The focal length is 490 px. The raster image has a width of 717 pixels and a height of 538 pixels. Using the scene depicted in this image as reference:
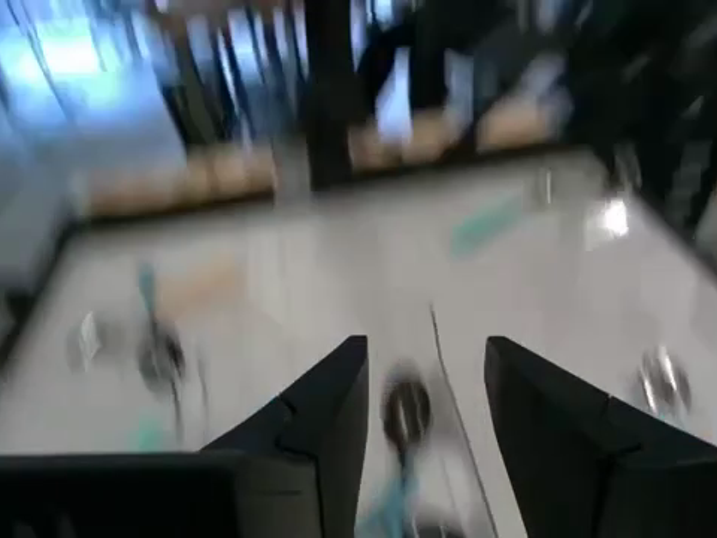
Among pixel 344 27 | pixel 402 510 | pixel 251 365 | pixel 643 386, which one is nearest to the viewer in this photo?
pixel 402 510

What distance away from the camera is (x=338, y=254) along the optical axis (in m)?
0.554

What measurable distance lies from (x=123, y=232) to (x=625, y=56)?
23.64 inches

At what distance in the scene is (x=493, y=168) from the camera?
2.126ft

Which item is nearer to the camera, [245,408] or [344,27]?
[245,408]

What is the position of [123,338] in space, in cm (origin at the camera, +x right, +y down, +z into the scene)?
(-23.8, 7.1, 50.1)

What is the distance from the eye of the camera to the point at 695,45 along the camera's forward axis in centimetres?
26.1

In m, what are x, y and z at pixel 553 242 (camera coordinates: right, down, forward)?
(0.215, -0.029, 0.521)

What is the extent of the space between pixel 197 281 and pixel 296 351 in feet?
0.553

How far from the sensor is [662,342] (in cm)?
40.5

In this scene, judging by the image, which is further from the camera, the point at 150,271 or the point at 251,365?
the point at 150,271

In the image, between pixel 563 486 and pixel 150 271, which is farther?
pixel 150 271

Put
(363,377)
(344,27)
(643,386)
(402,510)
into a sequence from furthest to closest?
(344,27) → (643,386) → (402,510) → (363,377)

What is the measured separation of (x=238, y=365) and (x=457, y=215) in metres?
0.304

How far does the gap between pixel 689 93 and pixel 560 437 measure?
295 millimetres

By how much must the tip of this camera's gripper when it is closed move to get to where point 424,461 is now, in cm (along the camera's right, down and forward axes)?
(3.4, 12.3, 24.7)

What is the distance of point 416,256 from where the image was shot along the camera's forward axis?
0.534 metres

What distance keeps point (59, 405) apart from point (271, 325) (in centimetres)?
20.0

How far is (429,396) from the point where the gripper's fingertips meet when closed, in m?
0.303

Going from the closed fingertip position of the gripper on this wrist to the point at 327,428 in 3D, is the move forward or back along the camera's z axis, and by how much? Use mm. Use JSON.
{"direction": "back", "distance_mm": 43}

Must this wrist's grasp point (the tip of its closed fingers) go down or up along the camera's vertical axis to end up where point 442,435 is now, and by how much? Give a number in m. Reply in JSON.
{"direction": "down", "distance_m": 0.109}

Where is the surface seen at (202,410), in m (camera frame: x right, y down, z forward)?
(-0.133, 0.121, 0.420)

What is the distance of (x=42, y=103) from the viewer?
295.7cm

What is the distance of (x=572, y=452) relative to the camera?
0.065 meters

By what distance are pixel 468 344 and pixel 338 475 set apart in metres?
0.379

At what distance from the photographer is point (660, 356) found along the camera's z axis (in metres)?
0.394

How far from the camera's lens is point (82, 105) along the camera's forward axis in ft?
9.327
